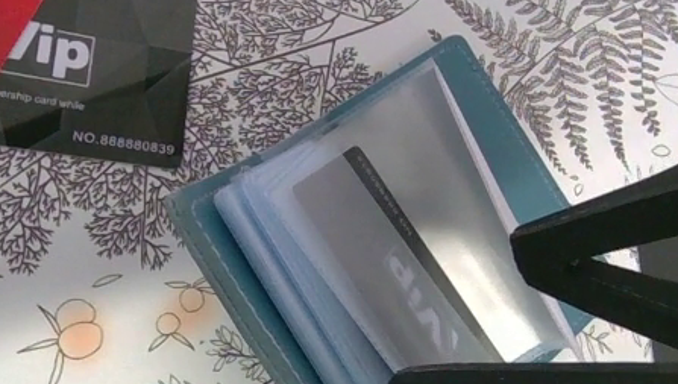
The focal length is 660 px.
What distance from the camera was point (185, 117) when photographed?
0.18 m

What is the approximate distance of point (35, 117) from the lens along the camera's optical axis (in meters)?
0.17

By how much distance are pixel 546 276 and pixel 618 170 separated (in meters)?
0.11

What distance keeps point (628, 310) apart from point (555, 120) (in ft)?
0.35

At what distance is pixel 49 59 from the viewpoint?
0.560ft

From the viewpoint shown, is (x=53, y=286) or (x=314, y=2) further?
(x=314, y=2)

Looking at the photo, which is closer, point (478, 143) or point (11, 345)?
point (11, 345)

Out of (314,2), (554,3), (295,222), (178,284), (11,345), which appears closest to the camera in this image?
(295,222)

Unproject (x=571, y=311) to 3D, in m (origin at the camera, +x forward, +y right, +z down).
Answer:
(0.218, 0.074, 0.039)

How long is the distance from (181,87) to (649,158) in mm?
179

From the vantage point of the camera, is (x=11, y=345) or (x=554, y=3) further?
(x=554, y=3)

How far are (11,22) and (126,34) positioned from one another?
0.03 metres

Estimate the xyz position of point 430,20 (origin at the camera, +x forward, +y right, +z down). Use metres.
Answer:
(0.228, 0.030, -0.059)

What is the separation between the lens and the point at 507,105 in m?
0.23

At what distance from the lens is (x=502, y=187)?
224 millimetres

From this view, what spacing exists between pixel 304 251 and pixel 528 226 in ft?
0.19

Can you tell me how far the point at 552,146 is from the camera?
0.785ft

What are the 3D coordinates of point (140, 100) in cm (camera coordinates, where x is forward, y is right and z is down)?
(17.9, -5.6, -2.5)

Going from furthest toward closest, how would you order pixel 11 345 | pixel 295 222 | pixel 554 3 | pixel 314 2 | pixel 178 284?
1. pixel 554 3
2. pixel 314 2
3. pixel 178 284
4. pixel 11 345
5. pixel 295 222

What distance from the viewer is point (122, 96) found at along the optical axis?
0.18m

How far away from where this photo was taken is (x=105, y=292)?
0.543ft

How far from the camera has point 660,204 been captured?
0.13 m
